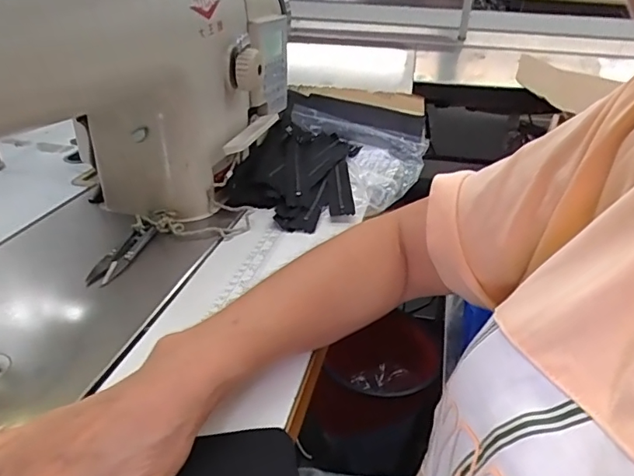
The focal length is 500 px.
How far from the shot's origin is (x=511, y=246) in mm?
296

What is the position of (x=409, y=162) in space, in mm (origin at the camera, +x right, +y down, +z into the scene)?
(123, -100, 661)

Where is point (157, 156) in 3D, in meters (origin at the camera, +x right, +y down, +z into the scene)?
(-0.152, -0.077, 0.470)

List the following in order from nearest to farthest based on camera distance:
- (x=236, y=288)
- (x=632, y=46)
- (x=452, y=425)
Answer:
(x=452, y=425), (x=236, y=288), (x=632, y=46)

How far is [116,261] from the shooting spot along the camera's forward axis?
16.41 inches

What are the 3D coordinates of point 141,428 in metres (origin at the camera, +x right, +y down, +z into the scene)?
(-0.084, 0.092, 0.238)

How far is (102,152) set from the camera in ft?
1.53

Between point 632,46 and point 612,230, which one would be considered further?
point 632,46

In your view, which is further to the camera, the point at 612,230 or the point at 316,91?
the point at 316,91

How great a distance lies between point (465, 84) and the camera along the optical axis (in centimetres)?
101.6

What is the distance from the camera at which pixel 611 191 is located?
23.8cm

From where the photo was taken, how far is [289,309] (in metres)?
0.30

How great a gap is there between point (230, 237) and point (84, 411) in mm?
243

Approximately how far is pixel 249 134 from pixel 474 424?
38.0cm

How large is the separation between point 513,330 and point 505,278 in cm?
10.7

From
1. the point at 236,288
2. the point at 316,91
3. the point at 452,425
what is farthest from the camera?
the point at 316,91

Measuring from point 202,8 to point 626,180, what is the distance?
1.230 ft

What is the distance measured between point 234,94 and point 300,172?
116 millimetres

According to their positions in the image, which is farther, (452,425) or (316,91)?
(316,91)

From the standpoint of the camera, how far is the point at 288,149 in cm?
63.9

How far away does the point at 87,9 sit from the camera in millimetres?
344

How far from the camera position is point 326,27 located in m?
1.14

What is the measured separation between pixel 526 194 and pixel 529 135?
2.58m
